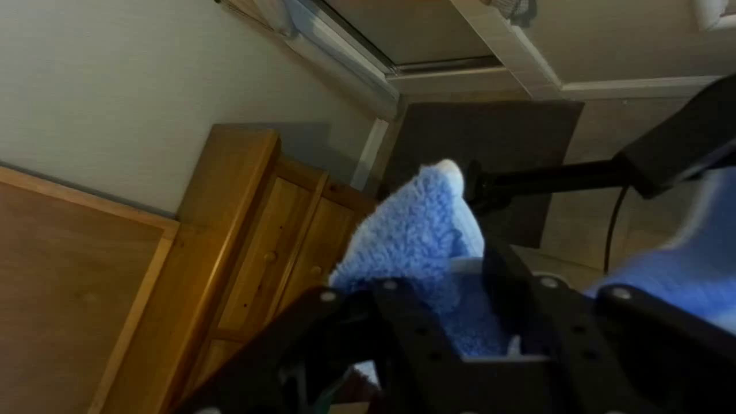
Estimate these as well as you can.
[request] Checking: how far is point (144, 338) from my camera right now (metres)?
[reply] about 1.44 meters
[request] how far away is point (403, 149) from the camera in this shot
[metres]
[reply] about 2.15 meters
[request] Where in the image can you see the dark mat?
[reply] (483, 137)
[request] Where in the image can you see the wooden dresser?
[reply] (259, 287)
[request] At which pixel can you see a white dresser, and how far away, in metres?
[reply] This image doesn't seem to have a white dresser in it.
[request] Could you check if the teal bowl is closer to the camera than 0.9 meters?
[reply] This image doesn't seem to have a teal bowl in it.
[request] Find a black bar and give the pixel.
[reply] (552, 181)
